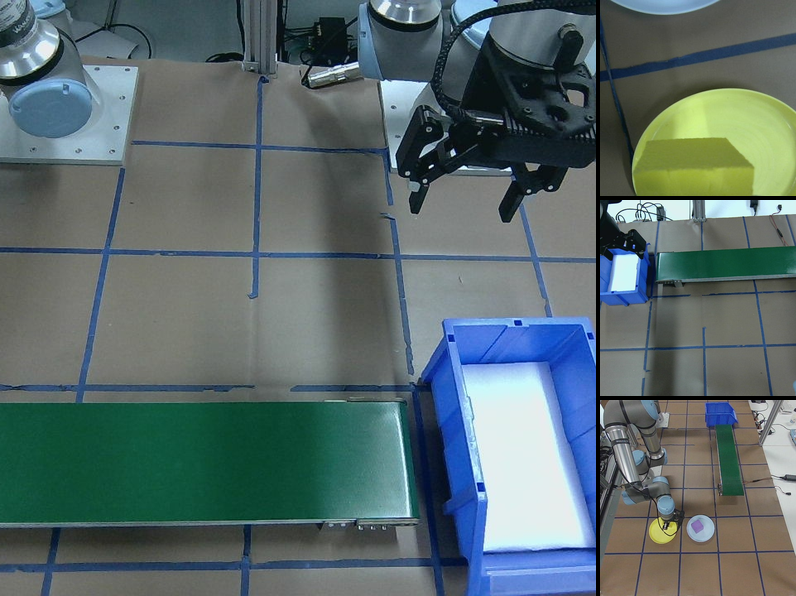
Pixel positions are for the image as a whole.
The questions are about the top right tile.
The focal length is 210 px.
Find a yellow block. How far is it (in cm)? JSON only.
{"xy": [694, 174], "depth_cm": 10.7}
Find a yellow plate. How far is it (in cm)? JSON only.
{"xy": [763, 136], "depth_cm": 23.5}
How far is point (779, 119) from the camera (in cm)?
22.6
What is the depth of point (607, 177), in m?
0.261
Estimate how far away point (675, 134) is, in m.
0.239
